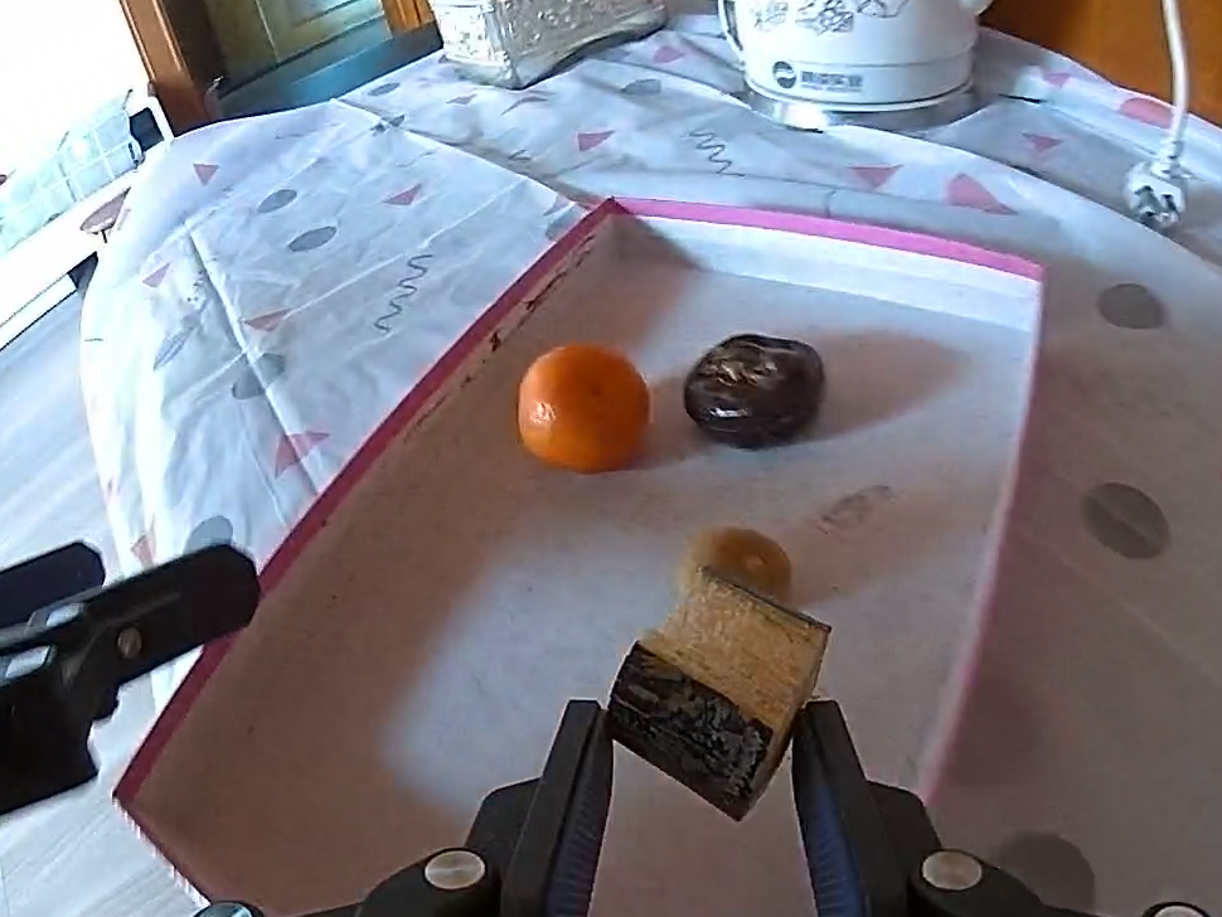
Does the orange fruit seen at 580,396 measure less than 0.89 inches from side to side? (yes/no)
no
